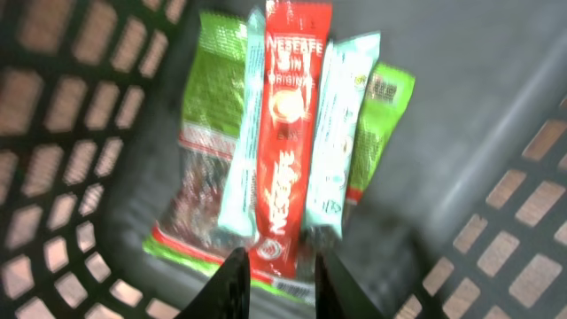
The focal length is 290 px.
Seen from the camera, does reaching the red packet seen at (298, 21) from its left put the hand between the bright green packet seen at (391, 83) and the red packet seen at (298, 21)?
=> No.
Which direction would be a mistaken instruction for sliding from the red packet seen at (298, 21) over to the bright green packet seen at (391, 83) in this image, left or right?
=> Left.
